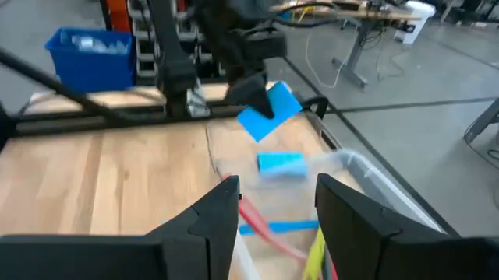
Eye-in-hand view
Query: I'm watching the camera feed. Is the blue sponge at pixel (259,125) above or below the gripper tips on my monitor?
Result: above
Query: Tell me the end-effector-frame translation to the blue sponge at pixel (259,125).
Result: right 0.2 in, down 2.9 in, forward 12.8 in
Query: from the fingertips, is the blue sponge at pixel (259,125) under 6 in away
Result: nope
